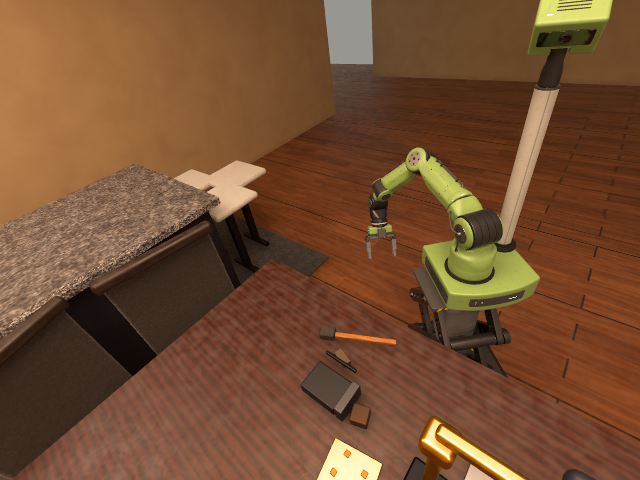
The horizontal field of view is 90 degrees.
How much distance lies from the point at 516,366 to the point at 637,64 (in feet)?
16.540

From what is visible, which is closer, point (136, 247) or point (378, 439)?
point (378, 439)

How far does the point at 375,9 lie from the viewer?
19.257 feet

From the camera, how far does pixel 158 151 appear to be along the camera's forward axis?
10.501 feet

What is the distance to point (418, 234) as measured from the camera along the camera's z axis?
8.623ft

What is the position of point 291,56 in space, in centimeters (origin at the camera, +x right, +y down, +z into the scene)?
(-36.8, -237.2, 410.9)

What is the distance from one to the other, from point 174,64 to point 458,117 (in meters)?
3.548

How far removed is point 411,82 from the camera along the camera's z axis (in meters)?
5.910

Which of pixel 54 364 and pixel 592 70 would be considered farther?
pixel 592 70

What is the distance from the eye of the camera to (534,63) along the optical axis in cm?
488.2

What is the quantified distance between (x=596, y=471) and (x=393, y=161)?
3248mm

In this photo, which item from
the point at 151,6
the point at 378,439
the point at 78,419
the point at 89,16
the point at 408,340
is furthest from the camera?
the point at 151,6

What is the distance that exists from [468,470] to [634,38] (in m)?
5.903

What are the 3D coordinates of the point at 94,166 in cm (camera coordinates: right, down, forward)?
(-199.8, -65.1, 281.7)

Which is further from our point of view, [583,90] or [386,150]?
[583,90]

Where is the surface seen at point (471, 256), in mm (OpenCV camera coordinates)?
(451, 49, 947)

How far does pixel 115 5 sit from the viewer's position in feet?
8.454

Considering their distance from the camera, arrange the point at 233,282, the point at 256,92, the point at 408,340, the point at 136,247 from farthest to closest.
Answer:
the point at 256,92 → the point at 233,282 → the point at 136,247 → the point at 408,340

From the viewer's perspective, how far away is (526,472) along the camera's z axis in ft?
2.537

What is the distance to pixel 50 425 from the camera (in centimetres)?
112.7

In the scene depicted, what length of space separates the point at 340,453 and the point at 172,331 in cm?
94.4

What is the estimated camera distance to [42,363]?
42.54 inches

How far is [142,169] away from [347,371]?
1988 millimetres
